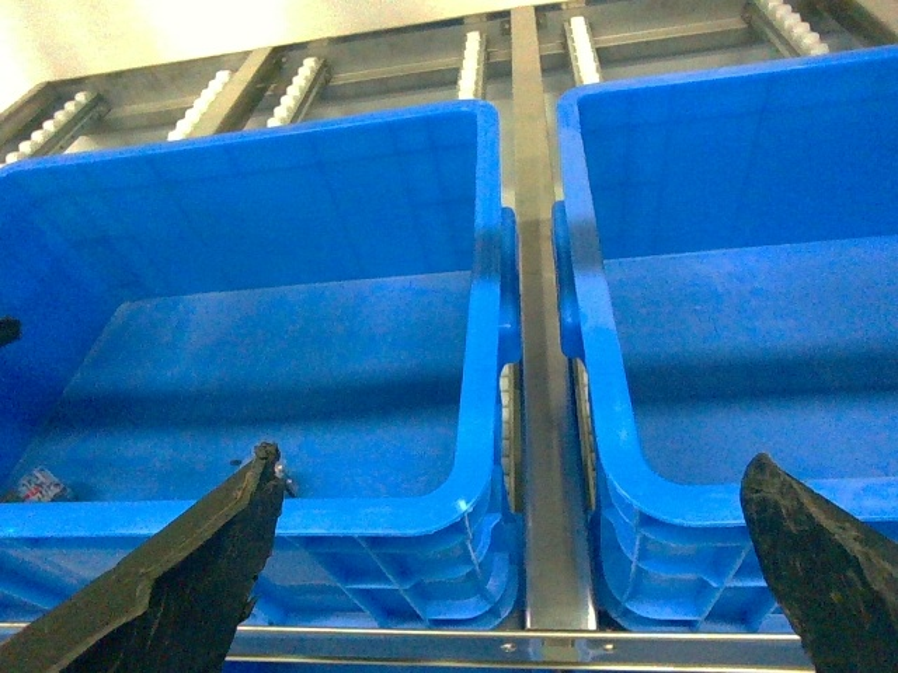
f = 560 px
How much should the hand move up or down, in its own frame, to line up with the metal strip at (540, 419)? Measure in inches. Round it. 7 in down
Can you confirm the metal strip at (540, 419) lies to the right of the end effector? yep
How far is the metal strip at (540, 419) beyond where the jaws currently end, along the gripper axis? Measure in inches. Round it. approximately 10 in
